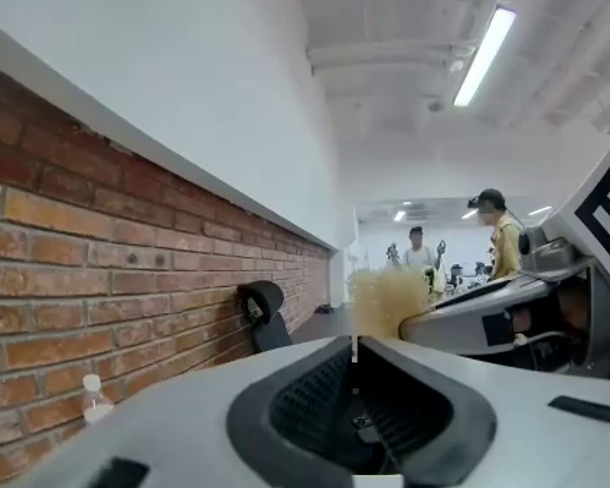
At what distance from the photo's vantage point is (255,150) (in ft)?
2.596

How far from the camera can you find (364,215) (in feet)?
14.591

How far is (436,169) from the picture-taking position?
2.768 metres

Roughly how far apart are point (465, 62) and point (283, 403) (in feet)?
7.499

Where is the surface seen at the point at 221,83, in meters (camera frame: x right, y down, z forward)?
(-0.267, -0.465, 0.553)

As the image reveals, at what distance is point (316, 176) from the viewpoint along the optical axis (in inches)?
68.22

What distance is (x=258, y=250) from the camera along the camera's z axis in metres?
1.110

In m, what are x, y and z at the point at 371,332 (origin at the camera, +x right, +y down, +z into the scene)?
(0.046, 0.066, 0.149)

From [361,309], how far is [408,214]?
180.78 inches

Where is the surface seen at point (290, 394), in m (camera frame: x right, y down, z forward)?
(-0.007, 0.054, 0.071)

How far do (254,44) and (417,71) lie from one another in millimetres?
1893

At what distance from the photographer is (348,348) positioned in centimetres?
10.2

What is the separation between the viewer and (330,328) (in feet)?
5.003

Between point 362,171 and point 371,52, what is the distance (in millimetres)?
1865

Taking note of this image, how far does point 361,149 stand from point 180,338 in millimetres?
3256

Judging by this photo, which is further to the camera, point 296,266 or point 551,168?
point 551,168

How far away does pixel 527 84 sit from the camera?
1407 millimetres

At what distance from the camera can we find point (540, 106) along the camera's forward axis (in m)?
1.634

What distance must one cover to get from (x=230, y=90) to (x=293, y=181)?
0.641m

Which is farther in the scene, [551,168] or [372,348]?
[551,168]

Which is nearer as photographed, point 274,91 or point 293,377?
point 293,377

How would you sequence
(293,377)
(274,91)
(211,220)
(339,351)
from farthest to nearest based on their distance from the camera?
(274,91), (211,220), (339,351), (293,377)

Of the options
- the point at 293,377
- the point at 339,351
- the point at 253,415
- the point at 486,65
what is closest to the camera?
the point at 253,415
